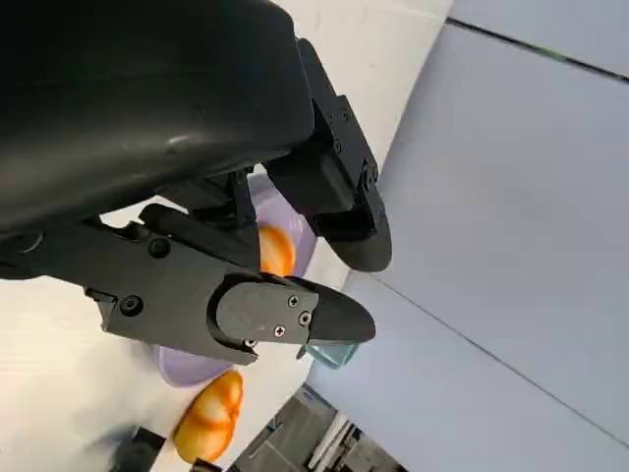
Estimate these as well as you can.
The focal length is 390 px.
distance camera to the point at [409, 40] ... 0.428 meters.
lens-to-point at [332, 71] distance ... 0.323 meters.
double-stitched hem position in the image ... Not in frame.
